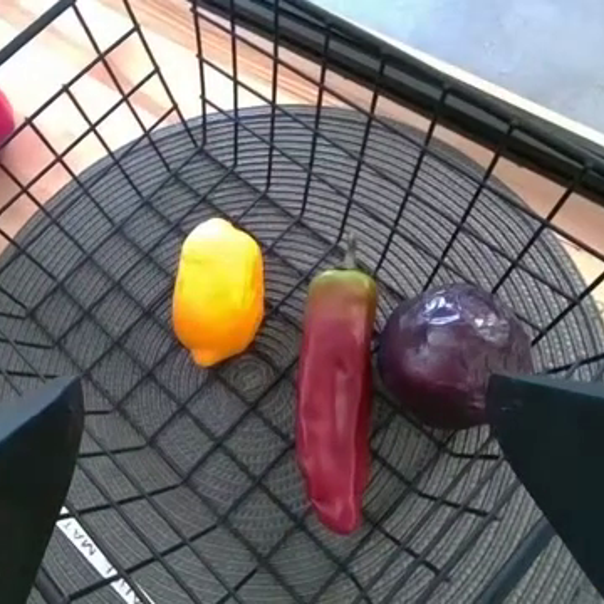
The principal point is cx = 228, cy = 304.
Question: With axes x right, y down, z forward, give the vector in cm that goes from the camera to the red pepper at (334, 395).
Answer: (4.5, 4.3, 25.6)

